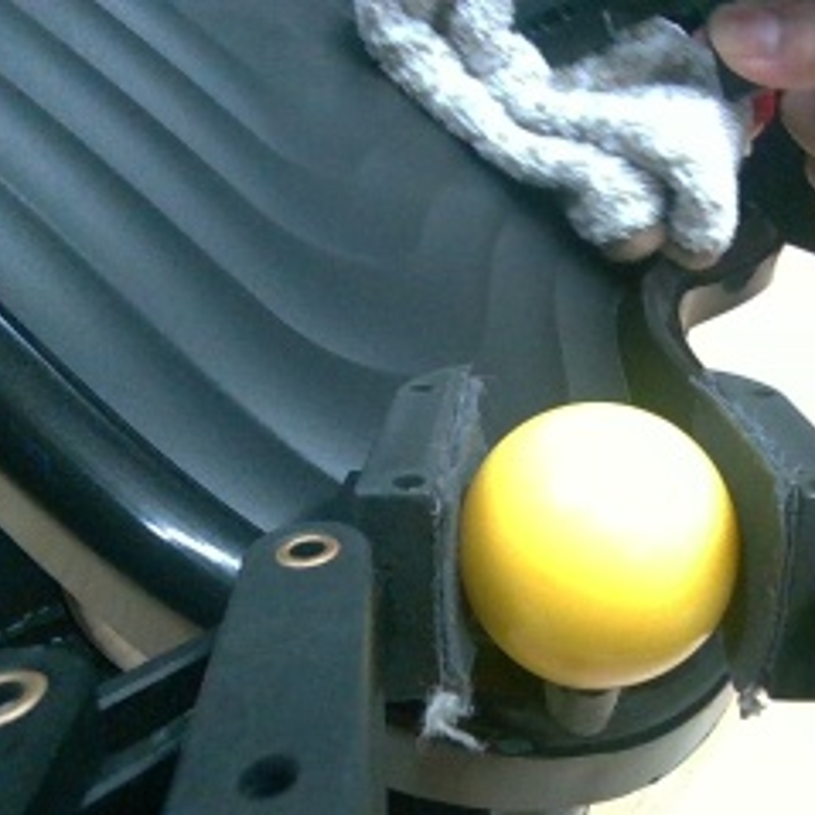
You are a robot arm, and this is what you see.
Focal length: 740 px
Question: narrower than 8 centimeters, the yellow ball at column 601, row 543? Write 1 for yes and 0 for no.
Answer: 1

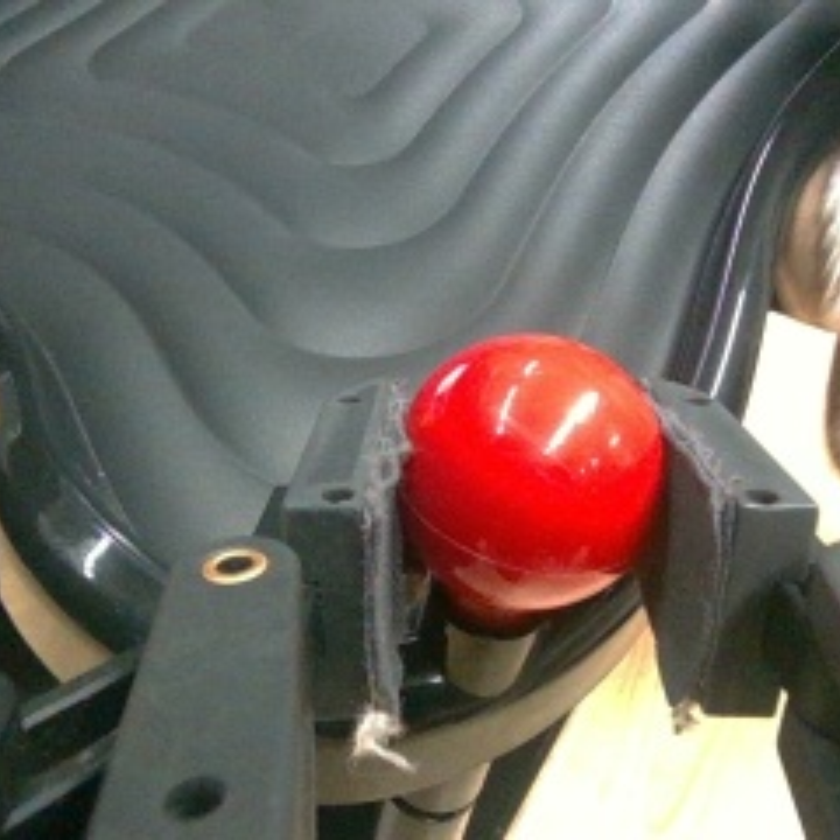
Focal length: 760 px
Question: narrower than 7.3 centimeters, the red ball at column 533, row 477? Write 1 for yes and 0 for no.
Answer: 1

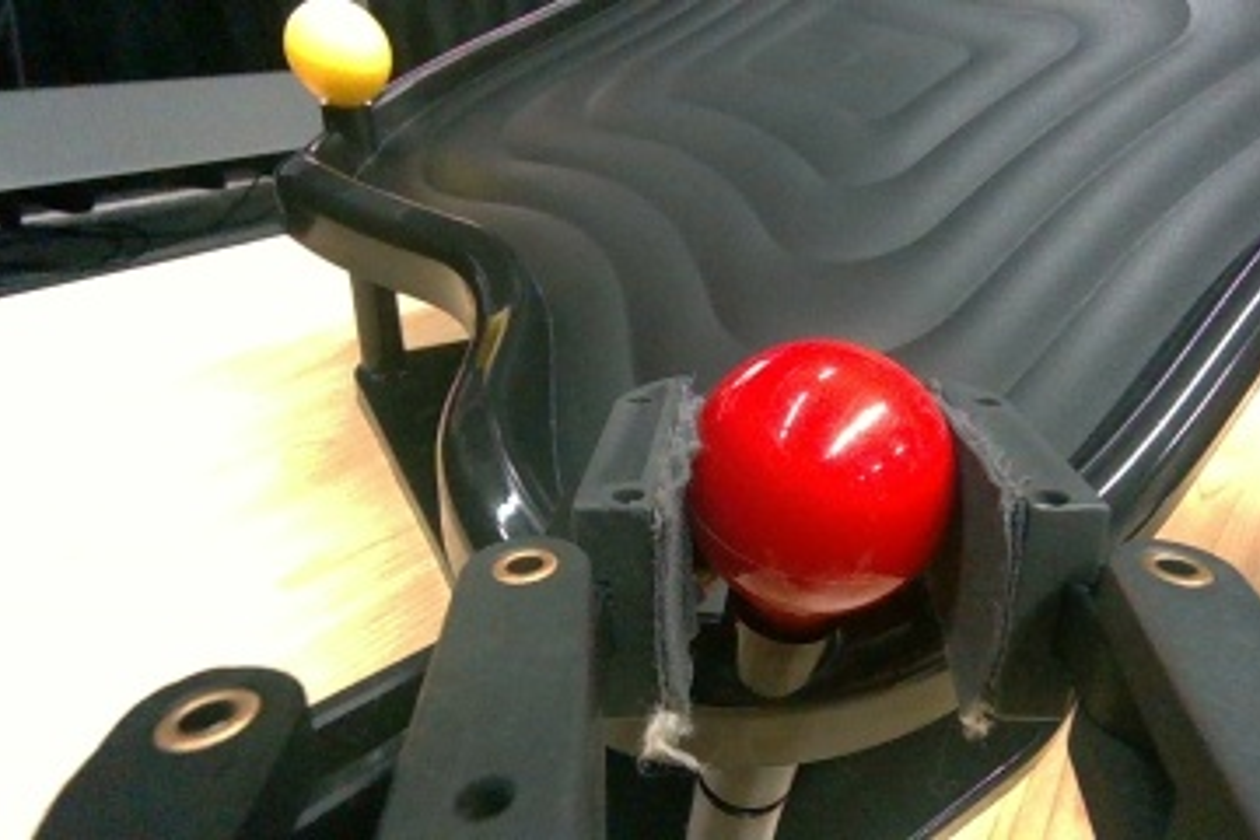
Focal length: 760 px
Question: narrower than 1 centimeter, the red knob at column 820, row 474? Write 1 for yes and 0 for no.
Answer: 0

